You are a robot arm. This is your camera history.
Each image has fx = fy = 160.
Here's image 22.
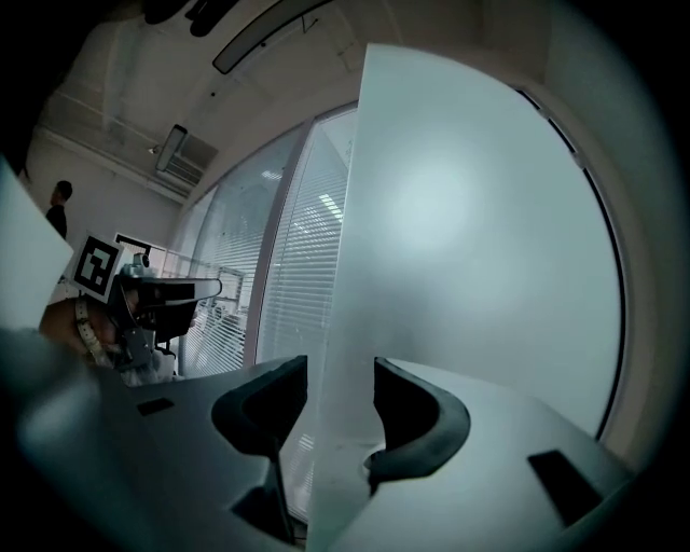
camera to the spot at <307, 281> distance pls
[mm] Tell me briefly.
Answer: I'd say 564 mm.
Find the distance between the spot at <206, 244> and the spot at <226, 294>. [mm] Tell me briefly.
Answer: approx 684 mm
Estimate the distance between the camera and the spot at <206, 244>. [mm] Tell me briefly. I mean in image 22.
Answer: Its depth is about 1078 mm.
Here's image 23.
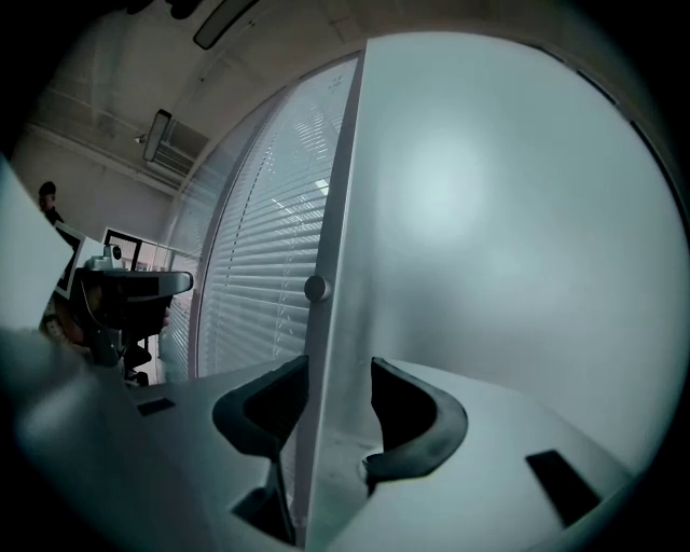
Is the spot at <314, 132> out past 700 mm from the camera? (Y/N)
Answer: N
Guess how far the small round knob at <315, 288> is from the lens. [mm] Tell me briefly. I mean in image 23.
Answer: That's 188 mm.
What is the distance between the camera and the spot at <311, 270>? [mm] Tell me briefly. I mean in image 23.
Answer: Estimated at 237 mm.
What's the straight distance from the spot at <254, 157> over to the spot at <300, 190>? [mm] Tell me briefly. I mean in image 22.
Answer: 867 mm
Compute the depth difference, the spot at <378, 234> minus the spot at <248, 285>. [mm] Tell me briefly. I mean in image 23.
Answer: Approximately -106 mm.
